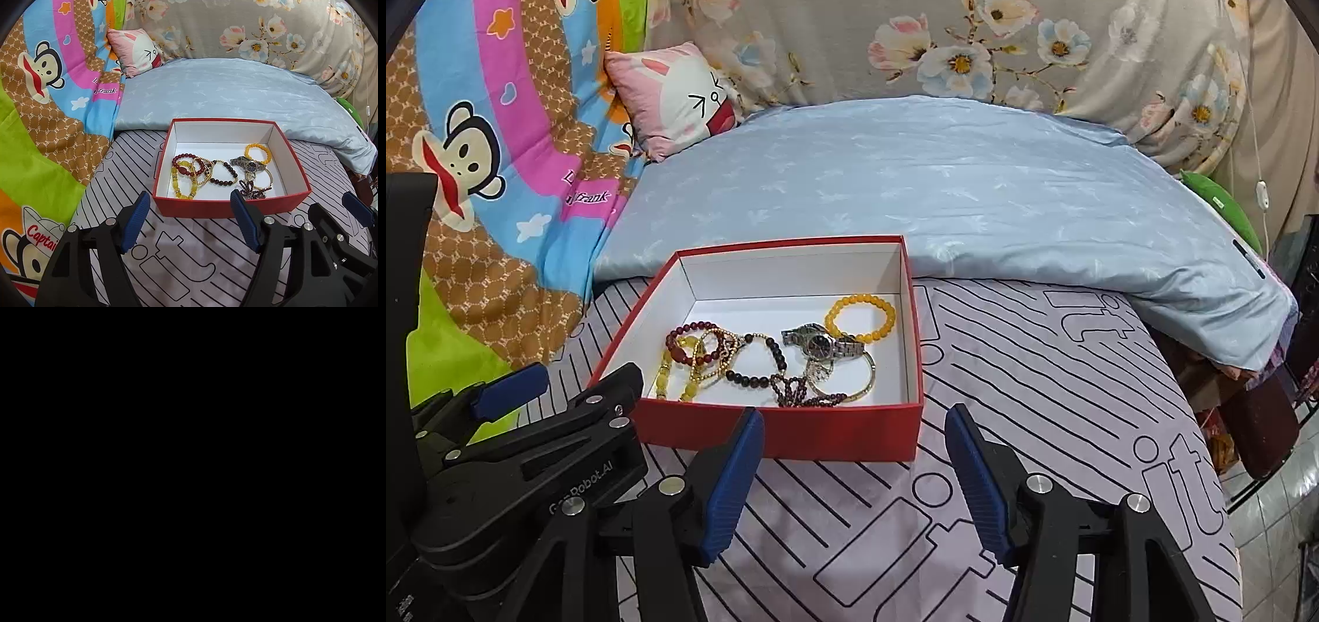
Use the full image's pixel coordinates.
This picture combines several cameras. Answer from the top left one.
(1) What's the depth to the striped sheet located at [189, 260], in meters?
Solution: 0.162
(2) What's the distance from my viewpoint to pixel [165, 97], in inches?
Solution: 17.4
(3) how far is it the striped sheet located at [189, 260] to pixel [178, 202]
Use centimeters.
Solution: 9.0
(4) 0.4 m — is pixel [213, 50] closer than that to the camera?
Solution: No.
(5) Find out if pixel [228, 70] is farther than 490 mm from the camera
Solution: Yes.
